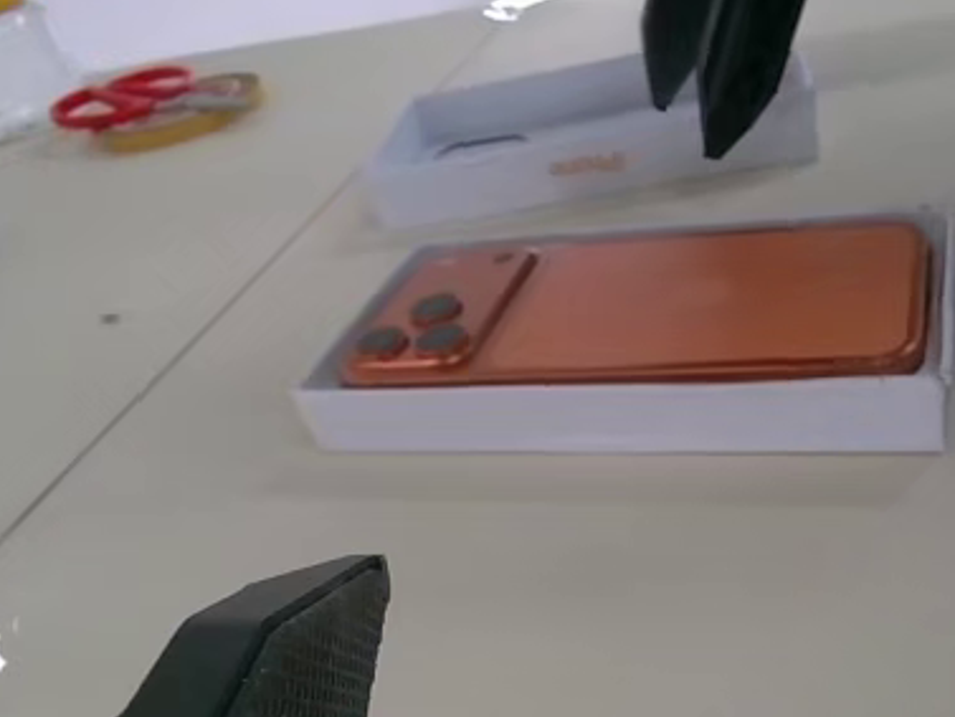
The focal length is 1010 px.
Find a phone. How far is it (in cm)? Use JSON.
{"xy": [824, 300], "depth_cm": 25.5}
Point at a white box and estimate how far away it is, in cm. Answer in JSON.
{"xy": [469, 127], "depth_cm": 45.7}
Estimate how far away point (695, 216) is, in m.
0.351
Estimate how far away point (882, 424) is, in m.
0.227
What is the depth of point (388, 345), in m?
0.274
